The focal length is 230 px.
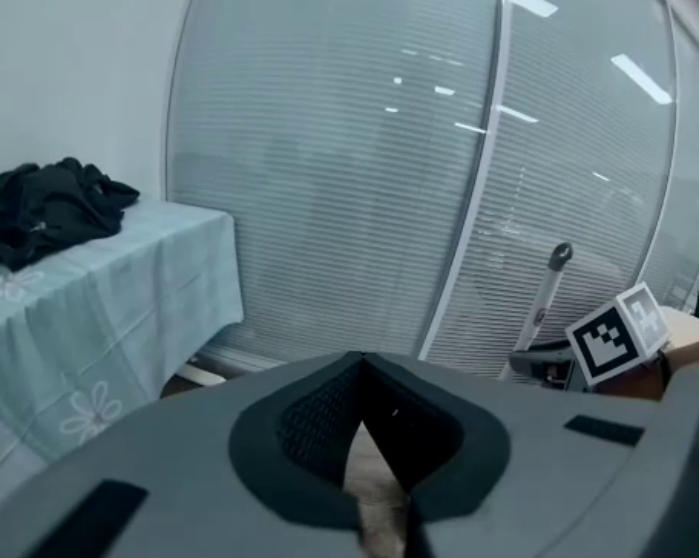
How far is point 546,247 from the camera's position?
70.8 centimetres

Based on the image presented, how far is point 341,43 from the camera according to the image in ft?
1.542

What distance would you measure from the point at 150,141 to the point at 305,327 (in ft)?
3.057

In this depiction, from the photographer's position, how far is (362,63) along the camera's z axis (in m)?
0.498

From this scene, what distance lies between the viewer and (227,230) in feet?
2.340

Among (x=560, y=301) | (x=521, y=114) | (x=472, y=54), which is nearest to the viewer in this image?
(x=472, y=54)

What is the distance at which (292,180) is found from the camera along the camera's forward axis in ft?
2.213

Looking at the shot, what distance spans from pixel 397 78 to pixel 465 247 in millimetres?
573

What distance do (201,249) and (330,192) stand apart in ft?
1.391

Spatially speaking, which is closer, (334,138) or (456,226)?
(334,138)

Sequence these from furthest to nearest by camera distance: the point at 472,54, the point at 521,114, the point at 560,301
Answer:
the point at 560,301, the point at 521,114, the point at 472,54

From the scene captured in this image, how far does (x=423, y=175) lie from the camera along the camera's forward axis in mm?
643

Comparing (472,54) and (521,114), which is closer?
(472,54)

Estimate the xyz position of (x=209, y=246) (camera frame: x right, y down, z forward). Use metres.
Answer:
(-0.426, -0.089, 0.640)

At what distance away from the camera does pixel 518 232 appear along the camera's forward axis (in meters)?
0.693

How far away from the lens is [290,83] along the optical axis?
535 mm

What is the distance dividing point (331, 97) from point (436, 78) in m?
0.322

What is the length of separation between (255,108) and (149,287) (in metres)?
0.590

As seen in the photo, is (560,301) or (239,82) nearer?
(239,82)

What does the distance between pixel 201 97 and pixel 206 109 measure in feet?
0.166

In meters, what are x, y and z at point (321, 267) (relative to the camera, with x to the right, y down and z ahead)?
(-0.099, -0.039, 0.809)

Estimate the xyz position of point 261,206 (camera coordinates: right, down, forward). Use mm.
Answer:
(-296, -236, 719)

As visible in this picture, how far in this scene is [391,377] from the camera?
90mm
